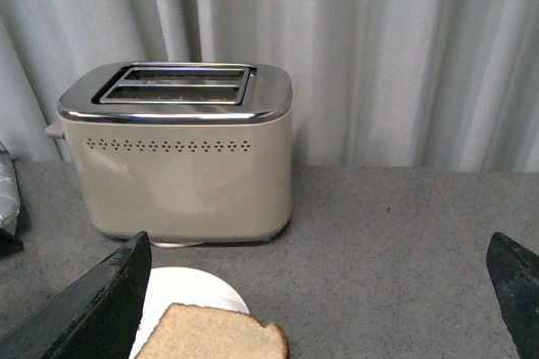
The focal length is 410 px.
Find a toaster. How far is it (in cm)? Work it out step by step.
Location: (179, 157)
Edge pixels: (72, 154), (290, 154)
Size in pixels = 290 - 72 = 218 px
Physical size ≈ 23.4 cm
Distance = focal length × physical size / size in pixels = 410 × 23.4 / 218 = 44.0 cm
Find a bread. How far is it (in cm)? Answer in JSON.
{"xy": [210, 352], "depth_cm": 35.6}
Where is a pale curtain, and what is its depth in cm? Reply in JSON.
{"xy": [410, 23], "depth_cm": 54.8}
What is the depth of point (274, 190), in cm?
46.1
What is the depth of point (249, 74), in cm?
49.5
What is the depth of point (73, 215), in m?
0.554
